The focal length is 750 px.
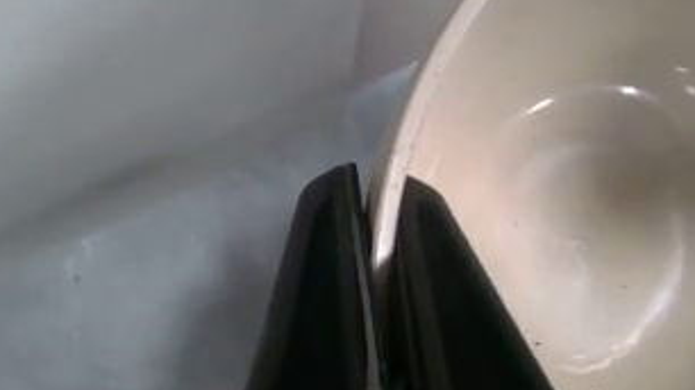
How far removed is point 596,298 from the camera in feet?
0.56

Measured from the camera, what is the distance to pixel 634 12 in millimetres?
151

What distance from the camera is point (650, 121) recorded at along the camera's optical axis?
0.17 metres

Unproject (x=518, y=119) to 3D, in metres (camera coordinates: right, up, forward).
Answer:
(0.036, 0.016, 0.157)

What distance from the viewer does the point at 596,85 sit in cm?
16.1

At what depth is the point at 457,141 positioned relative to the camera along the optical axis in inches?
5.84

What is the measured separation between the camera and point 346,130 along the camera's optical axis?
0.76 meters

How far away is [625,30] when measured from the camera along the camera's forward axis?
15.3 cm

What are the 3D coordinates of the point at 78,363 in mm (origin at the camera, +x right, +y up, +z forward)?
(-264, -166, 702)

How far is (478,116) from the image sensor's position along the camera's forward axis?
5.89 inches

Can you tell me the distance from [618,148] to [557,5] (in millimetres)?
40

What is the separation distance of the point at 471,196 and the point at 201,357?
608mm

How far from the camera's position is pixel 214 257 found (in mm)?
730

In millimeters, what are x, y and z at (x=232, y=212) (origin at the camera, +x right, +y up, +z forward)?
(-116, -18, 738)
